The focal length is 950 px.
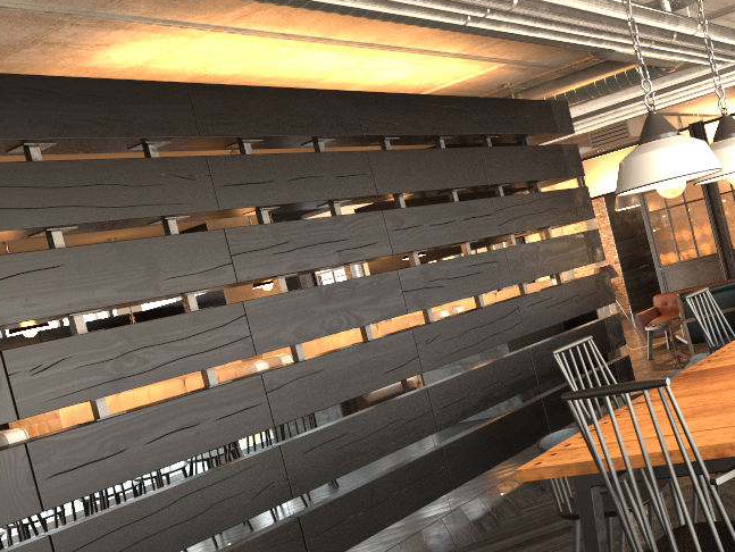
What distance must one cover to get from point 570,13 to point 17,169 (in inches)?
110

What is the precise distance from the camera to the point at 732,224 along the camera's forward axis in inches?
507

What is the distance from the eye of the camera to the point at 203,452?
4.90m

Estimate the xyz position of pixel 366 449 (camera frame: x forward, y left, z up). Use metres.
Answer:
(5.65, -0.02, -1.00)

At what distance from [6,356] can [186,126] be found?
1.48 meters

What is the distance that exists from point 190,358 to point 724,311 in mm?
5767

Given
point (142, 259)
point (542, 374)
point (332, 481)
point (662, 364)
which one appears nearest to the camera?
point (142, 259)

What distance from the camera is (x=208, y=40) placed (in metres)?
5.85

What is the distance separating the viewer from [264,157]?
5.55 m

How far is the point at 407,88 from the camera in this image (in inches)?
319

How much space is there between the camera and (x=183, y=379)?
6061mm

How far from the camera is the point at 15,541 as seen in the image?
4.29 m

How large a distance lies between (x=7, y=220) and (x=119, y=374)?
79 centimetres

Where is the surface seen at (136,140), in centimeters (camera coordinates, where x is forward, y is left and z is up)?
(506, 106, 66)

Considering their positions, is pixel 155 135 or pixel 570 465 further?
pixel 155 135

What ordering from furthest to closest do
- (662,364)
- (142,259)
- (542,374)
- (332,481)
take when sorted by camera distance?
(662,364), (542,374), (332,481), (142,259)

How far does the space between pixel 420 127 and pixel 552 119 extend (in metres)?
1.80

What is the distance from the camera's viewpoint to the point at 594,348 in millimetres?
4244

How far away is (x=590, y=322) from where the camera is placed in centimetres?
784

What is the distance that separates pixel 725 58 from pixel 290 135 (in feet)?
13.0

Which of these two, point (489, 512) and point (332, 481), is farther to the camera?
point (489, 512)

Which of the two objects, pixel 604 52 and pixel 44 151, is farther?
pixel 604 52

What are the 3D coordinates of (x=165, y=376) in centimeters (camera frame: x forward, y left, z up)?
(485, 89, -47)
